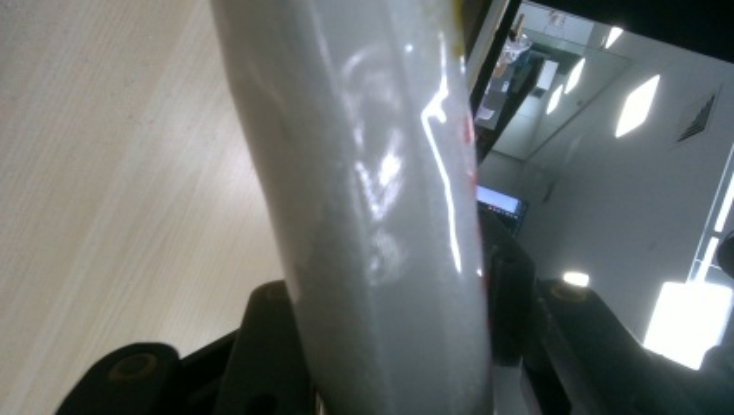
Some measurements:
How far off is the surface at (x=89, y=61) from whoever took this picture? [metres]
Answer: 0.160 metres
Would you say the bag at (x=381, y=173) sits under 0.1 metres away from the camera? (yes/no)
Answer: yes
